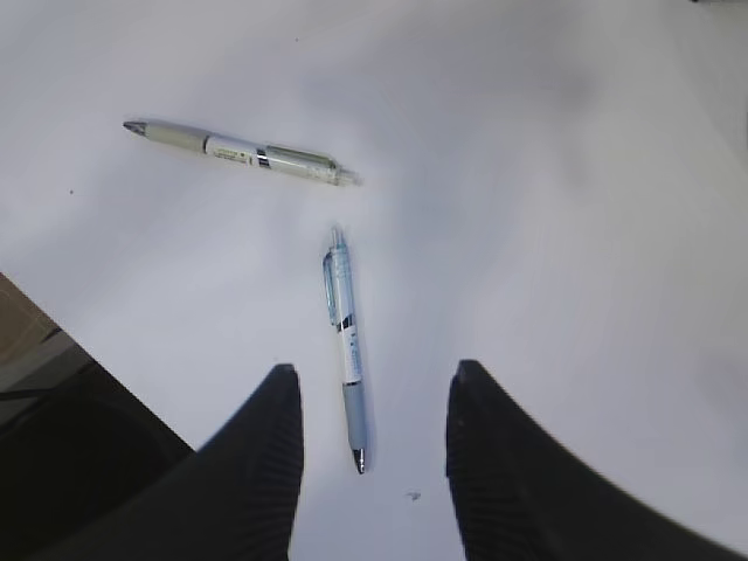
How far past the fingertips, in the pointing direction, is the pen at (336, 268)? The pen at (336, 268): 21.8 cm.
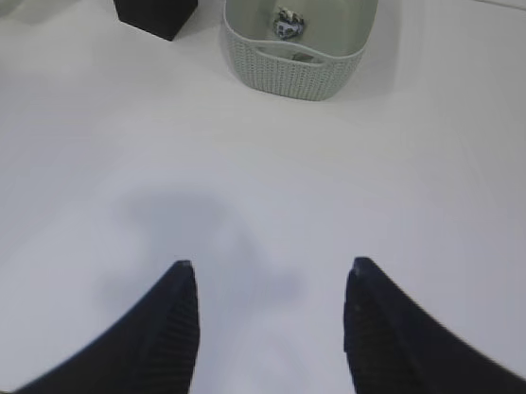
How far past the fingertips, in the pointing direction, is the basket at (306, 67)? The basket at (306, 67): 35.8 cm.
